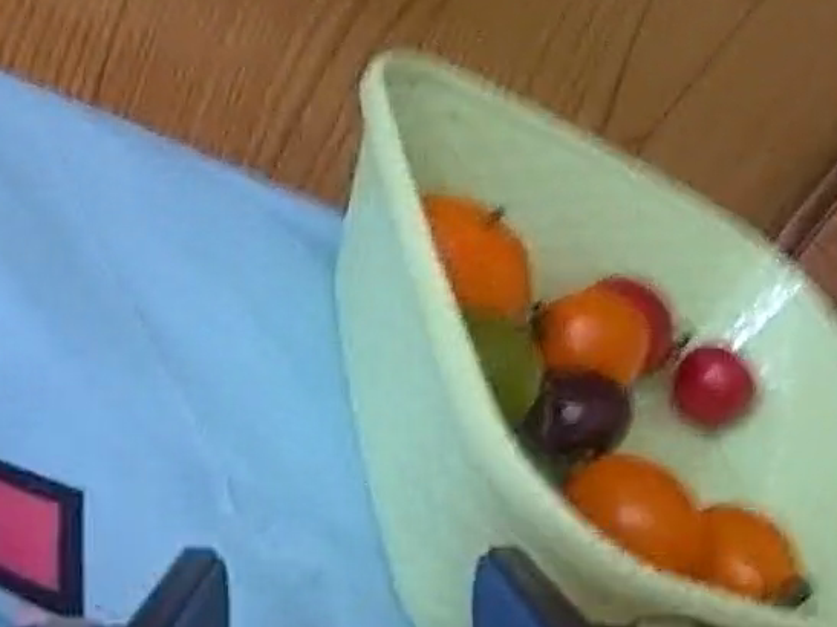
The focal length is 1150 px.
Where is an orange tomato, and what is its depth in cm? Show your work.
Location: (618, 491)
Edge pixels: (583, 465), (702, 550)
Apparent size = sqrt((702 - 583)^2 + (550 - 465)^2) = 146 px
Real size: about 3.3 cm
Depth = focal length * real size / apparent size = 1150 * 3.3 / 146 = 26.0 cm
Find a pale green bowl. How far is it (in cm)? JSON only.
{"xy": [831, 458], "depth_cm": 30.9}
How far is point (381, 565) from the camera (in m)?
0.220
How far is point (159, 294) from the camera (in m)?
0.243
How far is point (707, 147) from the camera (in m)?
0.380
